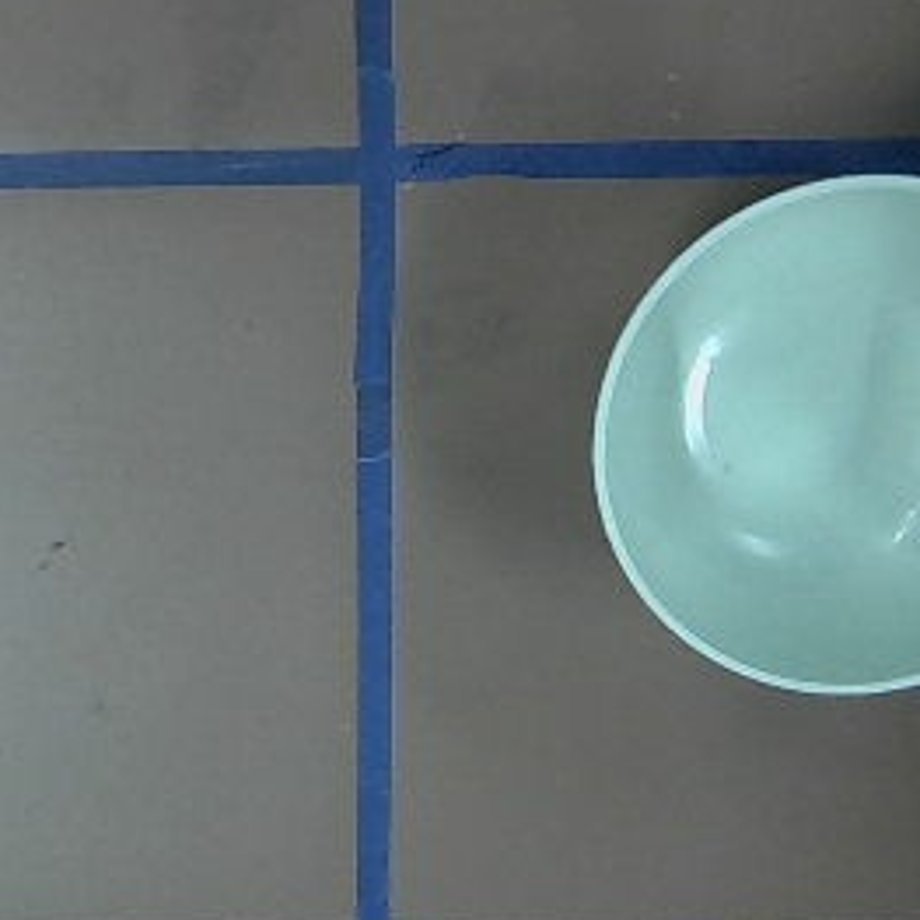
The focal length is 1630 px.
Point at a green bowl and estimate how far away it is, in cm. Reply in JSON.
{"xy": [862, 414], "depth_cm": 45.7}
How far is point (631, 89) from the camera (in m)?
0.446
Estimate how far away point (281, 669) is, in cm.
48.2
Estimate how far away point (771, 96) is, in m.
0.446
